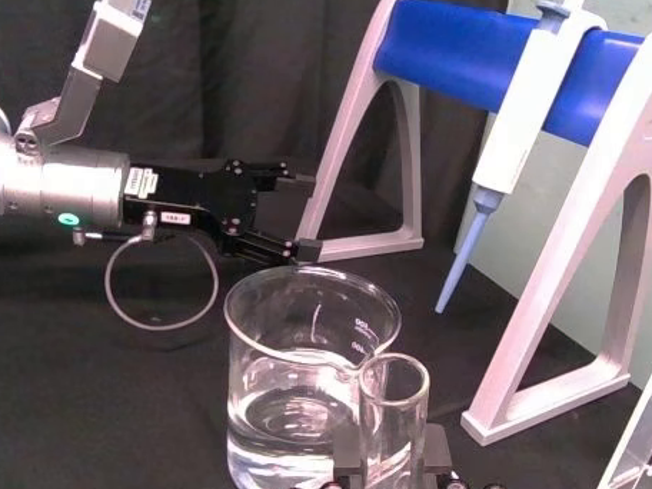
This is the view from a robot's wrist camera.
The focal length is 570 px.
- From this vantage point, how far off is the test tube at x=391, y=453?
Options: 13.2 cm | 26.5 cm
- 13.2 cm
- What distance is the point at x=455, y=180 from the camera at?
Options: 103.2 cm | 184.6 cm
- 103.2 cm
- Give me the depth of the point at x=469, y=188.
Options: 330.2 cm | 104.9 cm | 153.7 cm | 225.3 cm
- 104.9 cm
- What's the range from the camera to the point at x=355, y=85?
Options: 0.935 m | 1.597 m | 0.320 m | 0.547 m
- 0.547 m
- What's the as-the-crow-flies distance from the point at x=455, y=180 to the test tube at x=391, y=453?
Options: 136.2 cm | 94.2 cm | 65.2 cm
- 94.2 cm
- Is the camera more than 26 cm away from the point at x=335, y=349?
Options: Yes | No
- Yes
